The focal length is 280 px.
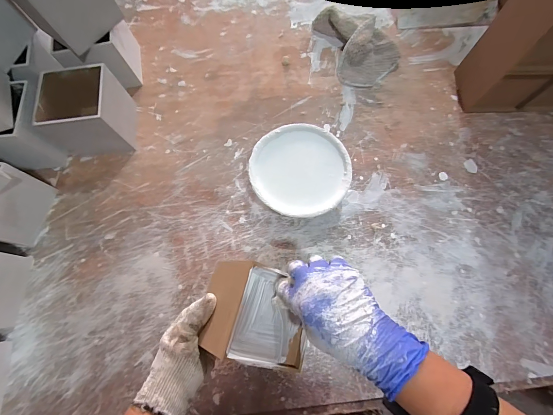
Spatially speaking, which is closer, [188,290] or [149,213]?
[188,290]

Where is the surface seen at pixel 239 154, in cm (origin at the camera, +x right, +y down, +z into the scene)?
(-7.2, -10.6, 55.2)

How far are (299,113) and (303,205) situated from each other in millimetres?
228

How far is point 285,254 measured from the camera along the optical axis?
19.20 inches

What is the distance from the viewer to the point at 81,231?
1.689 ft

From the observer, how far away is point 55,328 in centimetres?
45.8

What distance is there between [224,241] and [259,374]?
0.218 meters

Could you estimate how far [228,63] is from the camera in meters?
0.623

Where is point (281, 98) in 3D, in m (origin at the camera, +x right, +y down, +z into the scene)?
(0.013, -0.234, 0.593)

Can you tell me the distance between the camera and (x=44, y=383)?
0.438 m

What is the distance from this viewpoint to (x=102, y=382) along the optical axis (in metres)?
0.434

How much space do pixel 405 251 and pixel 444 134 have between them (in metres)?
0.269

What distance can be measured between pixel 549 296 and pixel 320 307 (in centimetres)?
45.8

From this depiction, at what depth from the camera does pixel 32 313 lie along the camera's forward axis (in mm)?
470

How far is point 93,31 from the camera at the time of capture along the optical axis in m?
0.499

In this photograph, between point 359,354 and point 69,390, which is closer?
point 359,354

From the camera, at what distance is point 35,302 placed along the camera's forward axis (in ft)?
1.559

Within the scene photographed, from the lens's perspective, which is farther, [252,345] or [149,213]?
[149,213]

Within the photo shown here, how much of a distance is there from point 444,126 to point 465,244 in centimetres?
25.0

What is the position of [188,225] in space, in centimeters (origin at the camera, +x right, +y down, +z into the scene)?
(-15.9, 3.3, 50.8)

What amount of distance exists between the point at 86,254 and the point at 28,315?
0.406 ft

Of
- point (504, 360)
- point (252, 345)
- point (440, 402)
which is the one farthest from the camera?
point (504, 360)

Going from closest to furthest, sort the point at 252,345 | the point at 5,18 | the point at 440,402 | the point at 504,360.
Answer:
the point at 440,402, the point at 252,345, the point at 504,360, the point at 5,18
